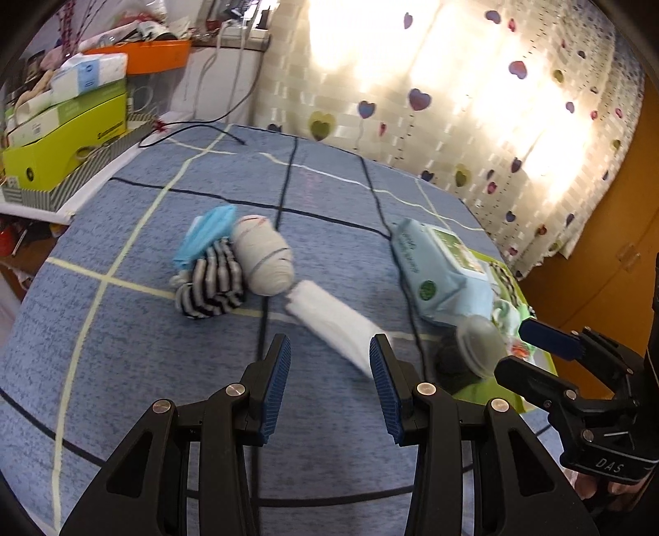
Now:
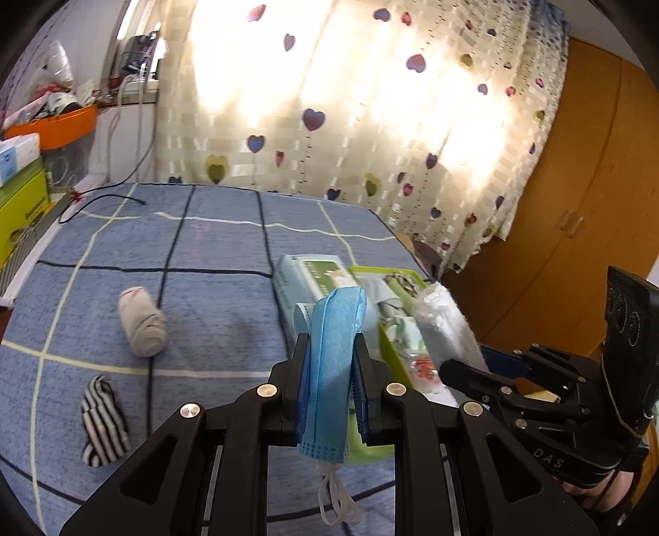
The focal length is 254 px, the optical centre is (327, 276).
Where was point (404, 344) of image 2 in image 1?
[503, 328]
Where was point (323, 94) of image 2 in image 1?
[432, 78]
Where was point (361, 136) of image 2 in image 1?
[462, 126]
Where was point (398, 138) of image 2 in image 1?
[494, 137]
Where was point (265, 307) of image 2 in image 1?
[388, 266]
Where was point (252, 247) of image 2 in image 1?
[365, 206]
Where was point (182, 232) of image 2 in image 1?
[291, 176]
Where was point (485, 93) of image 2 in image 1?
[572, 111]
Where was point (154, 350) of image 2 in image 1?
[279, 289]
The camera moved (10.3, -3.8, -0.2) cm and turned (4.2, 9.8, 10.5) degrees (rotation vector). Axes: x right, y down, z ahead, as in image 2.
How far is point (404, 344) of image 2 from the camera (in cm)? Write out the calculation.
Match in image 1: (503, 328)
Lens distortion: too large to triangulate
Depth by eye ≈ 32.5 cm
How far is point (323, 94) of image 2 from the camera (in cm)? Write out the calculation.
Match in image 1: (432, 78)
Lens distortion: too large to triangulate
Depth by eye ≈ 54.6 cm
